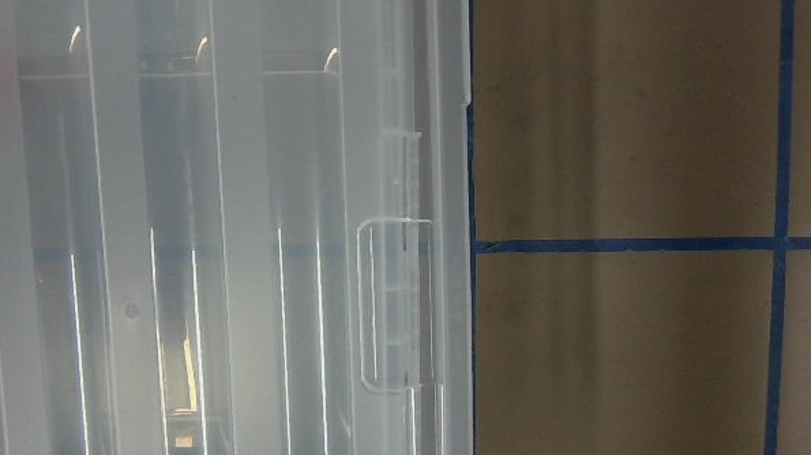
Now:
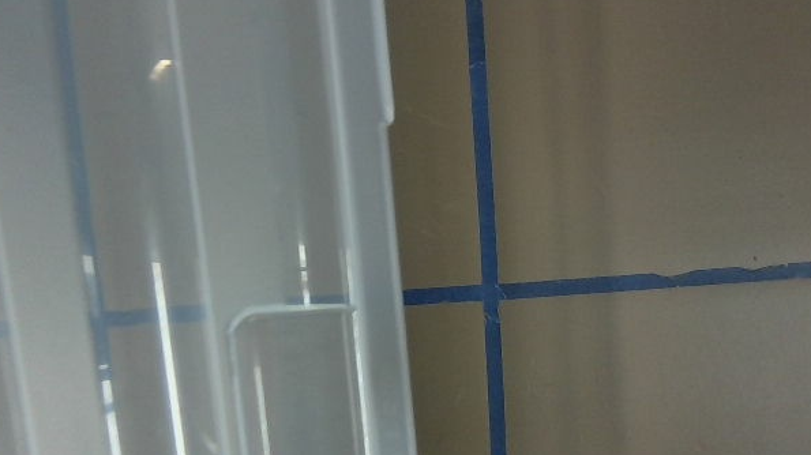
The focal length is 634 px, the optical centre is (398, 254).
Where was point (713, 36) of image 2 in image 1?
out of view
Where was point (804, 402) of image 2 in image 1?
out of view
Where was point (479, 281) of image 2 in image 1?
[771, 233]
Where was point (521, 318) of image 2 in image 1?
[802, 265]
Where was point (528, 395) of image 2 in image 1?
[802, 329]
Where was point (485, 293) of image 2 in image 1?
[776, 244]
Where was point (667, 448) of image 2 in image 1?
out of view
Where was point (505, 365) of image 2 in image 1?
[785, 303]
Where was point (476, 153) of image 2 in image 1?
[778, 131]
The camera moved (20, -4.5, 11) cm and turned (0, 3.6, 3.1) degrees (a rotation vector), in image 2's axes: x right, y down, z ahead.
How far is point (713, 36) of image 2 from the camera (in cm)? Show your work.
Match in image 1: out of view, so can't triangulate
Depth by eye ≈ 37.2 cm
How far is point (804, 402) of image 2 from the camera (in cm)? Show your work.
Match in image 1: out of view, so can't triangulate
Depth by eye ≈ 39.9 cm
